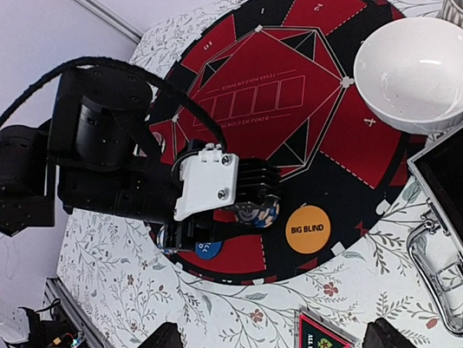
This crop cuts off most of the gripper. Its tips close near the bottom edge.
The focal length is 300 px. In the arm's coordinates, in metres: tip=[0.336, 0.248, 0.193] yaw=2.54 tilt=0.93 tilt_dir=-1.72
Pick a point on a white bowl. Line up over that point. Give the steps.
White bowl: pixel (420, 68)
Going straight down, the gripper lands at: (376, 305)
Error right in the picture ≈ 0.085 m
Error up in the picture ≈ 0.208 m
Picture right, in the arm's axes = (cos(yaw), sin(yaw)) = (cos(2.54), sin(2.54)) = (-0.824, 0.566)
Picture up, in the arm's axes = (-sin(yaw), cos(yaw)) = (-0.566, -0.824)
Move = error right × picture right + error up × picture up = 0.085 × (-0.824, 0.566) + 0.208 × (-0.566, -0.824) = (-0.188, -0.123) m
New position = tip + move = (0.336, 0.248) + (-0.188, -0.123) = (0.148, 0.125) m
Length of the move = √((-0.188)² + (-0.123)²) = 0.225 m
Lined up before moving (within 0.02 m)? 0.225 ≥ 0.02, so no
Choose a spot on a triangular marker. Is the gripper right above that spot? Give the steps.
Triangular marker: pixel (321, 344)
Going straight down, the gripper lands at: (376, 305)
Error right in the picture ≈ -0.053 m
Error up in the picture ≈ -0.034 m
Picture right, in the arm's axes = (cos(yaw), sin(yaw)) = (cos(2.54), sin(2.54)) = (-0.824, 0.566)
Picture up, in the arm's axes = (-sin(yaw), cos(yaw)) = (-0.566, -0.824)
Move = error right × picture right + error up × picture up = -0.053 × (-0.824, 0.566) + (-0.034) × (-0.566, -0.824) = (0.063, -0.002) m
New position = tip + move = (0.336, 0.248) + (0.063, -0.002) = (0.399, 0.246) m
Length of the move = √(0.063² + (-0.002)²) = 0.063 m
Lined up (within 0.02 m)? 0.063 ≥ 0.02, so no
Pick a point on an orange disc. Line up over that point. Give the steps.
Orange disc: pixel (309, 226)
Going straight down, the gripper lands at: (376, 305)
Error right in the picture ≈ -0.060 m
Error up in the picture ≈ 0.082 m
Picture right, in the arm's axes = (cos(yaw), sin(yaw)) = (cos(2.54), sin(2.54)) = (-0.824, 0.566)
Picture up, in the arm's axes = (-sin(yaw), cos(yaw)) = (-0.566, -0.824)
Move = error right × picture right + error up × picture up = -0.060 × (-0.824, 0.566) + 0.082 × (-0.566, -0.824) = (0.003, -0.102) m
New position = tip + move = (0.336, 0.248) + (0.003, -0.102) = (0.339, 0.146) m
Length of the move = √(0.003² + (-0.102)²) = 0.102 m
Lined up before moving (within 0.02 m)? 0.102 ≥ 0.02, so no
